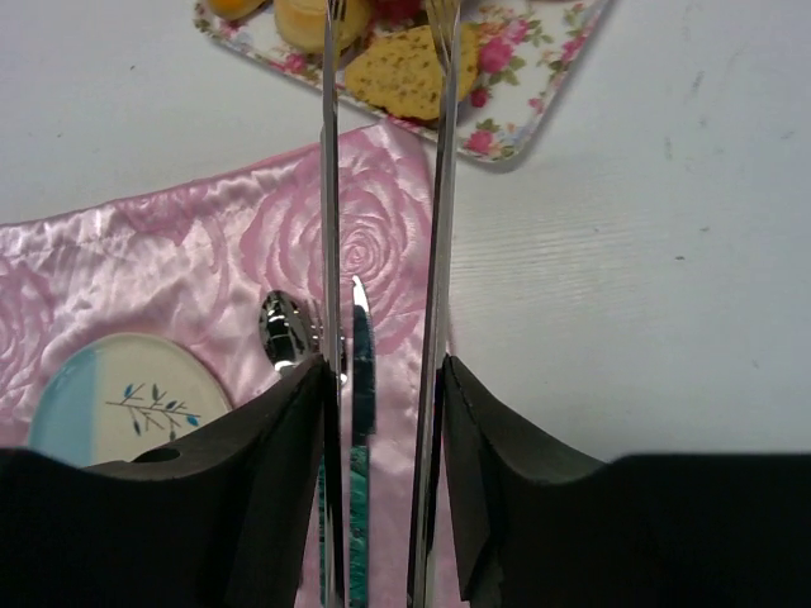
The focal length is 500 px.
Which way, right or left, should the floral tray seen at (530, 38) be shifted to be centred horizontally in the image?
Options: left | right
left
What should the robot do to move the plate seen at (131, 393) to where the bread seen at (395, 76) is? Give the distances along the camera's left/right, up/down and forward/back.
Options: 214 millimetres left / 225 millimetres down / 62 millimetres back | 214 millimetres right / 225 millimetres up / 62 millimetres back | 214 millimetres left / 225 millimetres up / 62 millimetres back | 214 millimetres right / 225 millimetres down / 62 millimetres back
214 millimetres right / 225 millimetres up / 62 millimetres back
Would the gripper fingertips overshoot the floral tray seen at (530, 38) given a forward move of 700 millimetres?
Options: No | Yes
Yes
Should the plate seen at (131, 393) go down or up in the frame in order to reach the floral tray seen at (530, 38)?
Options: down | up
up
